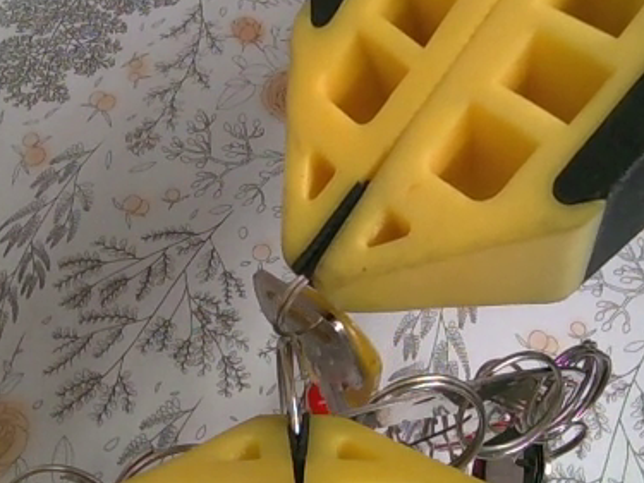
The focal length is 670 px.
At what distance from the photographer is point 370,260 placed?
0.291 ft

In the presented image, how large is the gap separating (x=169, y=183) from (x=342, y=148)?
0.840ft

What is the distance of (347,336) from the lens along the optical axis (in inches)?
4.08

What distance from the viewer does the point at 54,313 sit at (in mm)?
299

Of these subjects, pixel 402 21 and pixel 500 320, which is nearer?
pixel 402 21

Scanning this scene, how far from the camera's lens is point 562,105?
0.09m

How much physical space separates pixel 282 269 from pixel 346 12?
22.9 cm

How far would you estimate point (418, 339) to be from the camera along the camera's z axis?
30.6 centimetres

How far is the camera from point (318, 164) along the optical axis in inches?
3.72

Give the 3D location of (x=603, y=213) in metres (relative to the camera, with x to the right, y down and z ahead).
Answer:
(0.032, -0.003, 0.077)

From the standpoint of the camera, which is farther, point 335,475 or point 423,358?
point 423,358

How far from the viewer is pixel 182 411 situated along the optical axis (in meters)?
0.28

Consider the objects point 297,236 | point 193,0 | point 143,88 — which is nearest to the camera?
point 297,236

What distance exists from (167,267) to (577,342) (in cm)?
19.1

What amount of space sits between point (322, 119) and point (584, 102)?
0.111 feet

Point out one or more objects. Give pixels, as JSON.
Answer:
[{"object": "keyring", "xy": [486, 403]}]

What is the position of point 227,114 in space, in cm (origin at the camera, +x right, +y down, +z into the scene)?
(-5.1, -6.9, 35.5)

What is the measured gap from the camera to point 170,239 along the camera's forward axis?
0.32 m
